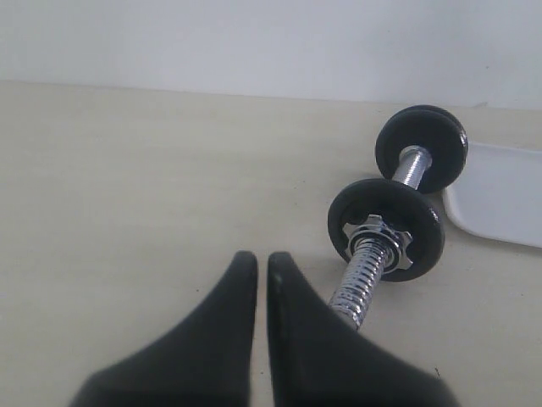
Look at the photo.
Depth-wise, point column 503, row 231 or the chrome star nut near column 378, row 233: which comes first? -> The chrome star nut near column 378, row 233.
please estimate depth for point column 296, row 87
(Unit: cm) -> 67.4 cm.
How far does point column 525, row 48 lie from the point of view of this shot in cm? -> 62.9 cm.
